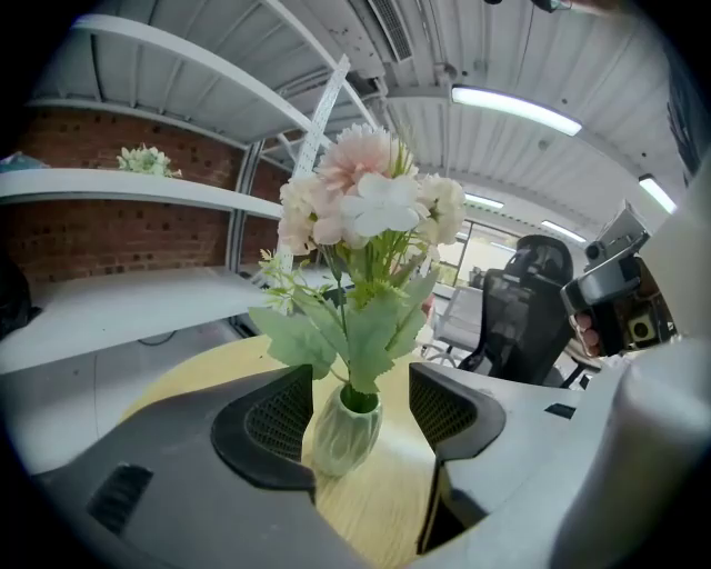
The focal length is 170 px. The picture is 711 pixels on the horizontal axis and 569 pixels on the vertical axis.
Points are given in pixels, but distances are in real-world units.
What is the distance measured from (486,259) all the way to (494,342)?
517.8cm

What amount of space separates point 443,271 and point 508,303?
5031mm

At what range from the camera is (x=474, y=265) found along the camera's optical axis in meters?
4.64

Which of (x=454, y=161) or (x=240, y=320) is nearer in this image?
(x=240, y=320)

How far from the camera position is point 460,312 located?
4.239 ft

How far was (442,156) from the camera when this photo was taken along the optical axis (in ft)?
7.97

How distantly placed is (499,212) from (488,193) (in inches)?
71.16

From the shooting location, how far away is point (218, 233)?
0.93m

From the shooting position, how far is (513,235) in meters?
3.91

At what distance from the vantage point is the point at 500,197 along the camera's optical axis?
8.564 ft

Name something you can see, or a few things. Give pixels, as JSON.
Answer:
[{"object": "flowers", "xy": [368, 200]}, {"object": "small ribbed pale green vase", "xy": [347, 431]}]

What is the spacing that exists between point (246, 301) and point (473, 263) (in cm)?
575.5

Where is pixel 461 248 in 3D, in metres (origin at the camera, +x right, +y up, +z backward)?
(3.239, 1.127, -4.799)

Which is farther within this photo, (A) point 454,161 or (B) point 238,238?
(A) point 454,161

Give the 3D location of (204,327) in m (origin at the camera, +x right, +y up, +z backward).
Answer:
(-1.071, -0.302, -0.905)

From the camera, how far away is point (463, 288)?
1215 millimetres

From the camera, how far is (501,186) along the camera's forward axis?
240.2 centimetres

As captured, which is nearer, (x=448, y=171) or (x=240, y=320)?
(x=240, y=320)
